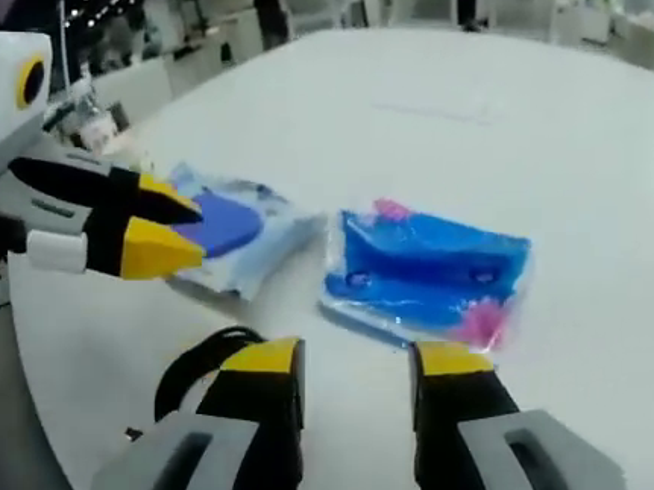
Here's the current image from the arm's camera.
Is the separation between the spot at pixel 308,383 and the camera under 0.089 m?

No

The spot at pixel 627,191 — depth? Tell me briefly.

Depth: 0.221 m.

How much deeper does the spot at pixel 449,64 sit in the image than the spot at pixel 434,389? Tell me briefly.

I'd say 0.457 m.

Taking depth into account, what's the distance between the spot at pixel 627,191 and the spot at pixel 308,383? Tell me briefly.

That's roughly 0.347 m.

